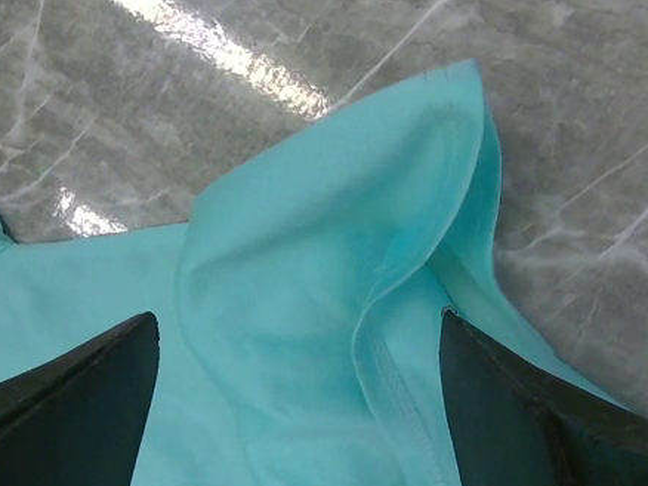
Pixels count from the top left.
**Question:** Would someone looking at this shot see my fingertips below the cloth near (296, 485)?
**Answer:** No.

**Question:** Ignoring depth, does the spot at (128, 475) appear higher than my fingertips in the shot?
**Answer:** No.

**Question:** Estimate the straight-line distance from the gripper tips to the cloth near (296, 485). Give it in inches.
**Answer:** 5.7 inches, roughly.

